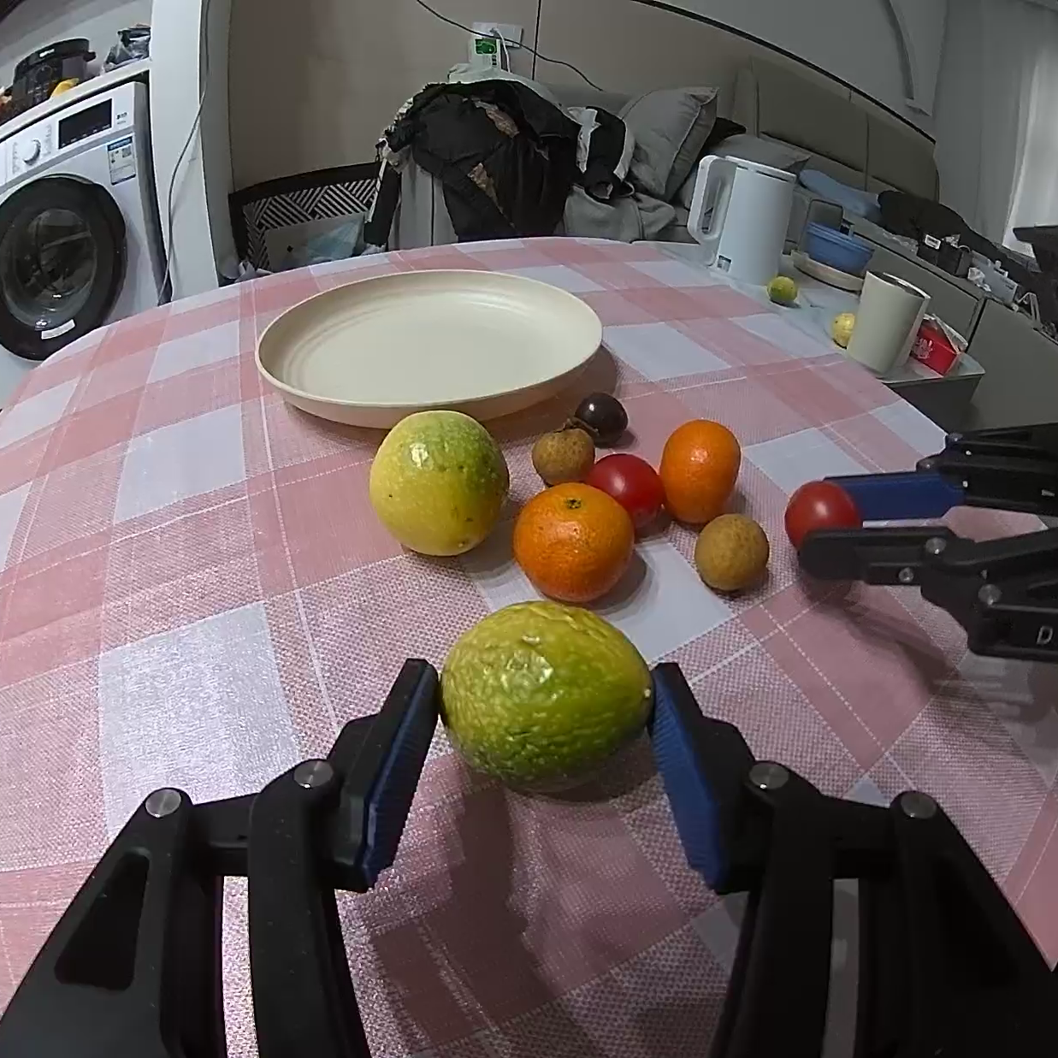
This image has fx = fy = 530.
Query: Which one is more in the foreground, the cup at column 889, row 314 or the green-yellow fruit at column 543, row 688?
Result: Should be the green-yellow fruit.
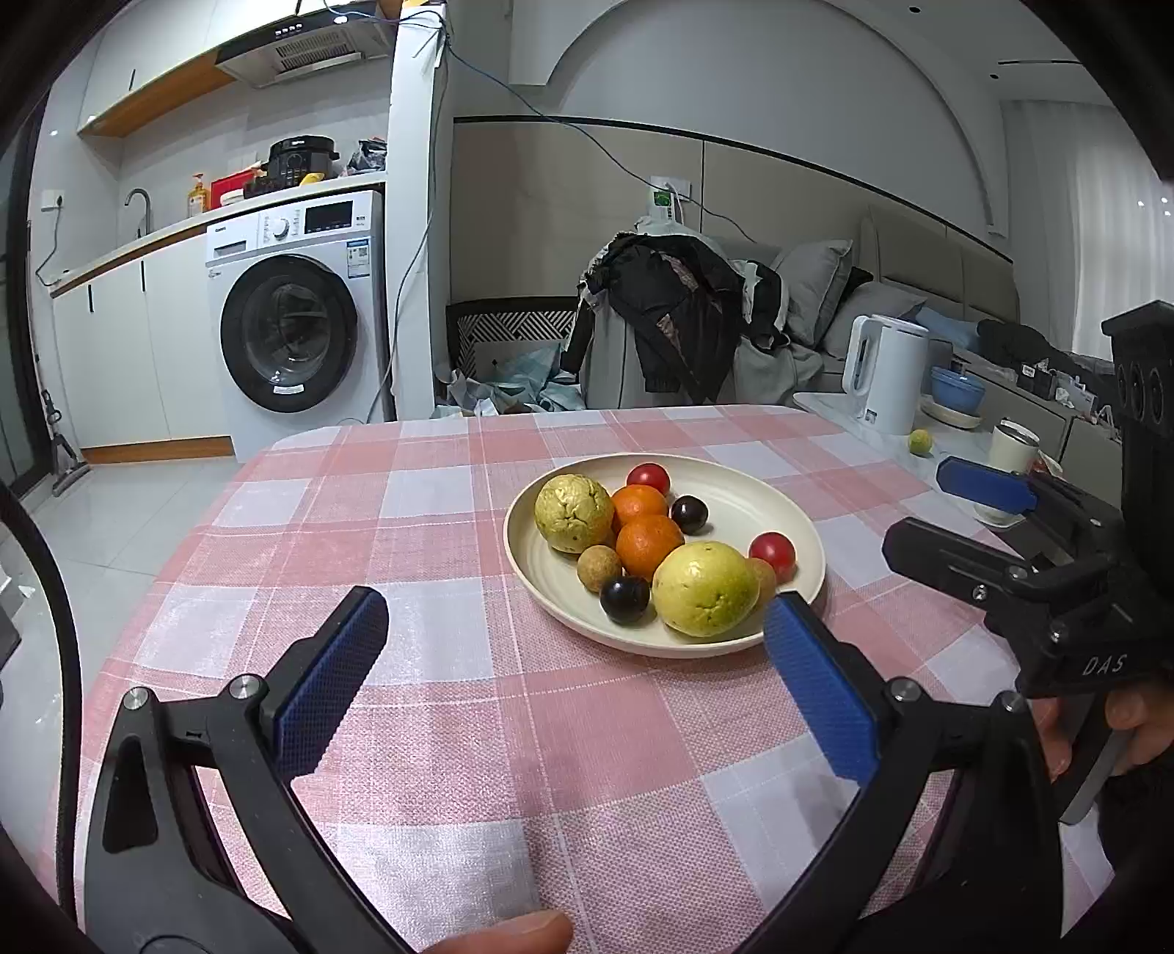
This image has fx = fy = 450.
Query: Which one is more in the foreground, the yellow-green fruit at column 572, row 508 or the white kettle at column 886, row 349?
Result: Should be the yellow-green fruit.
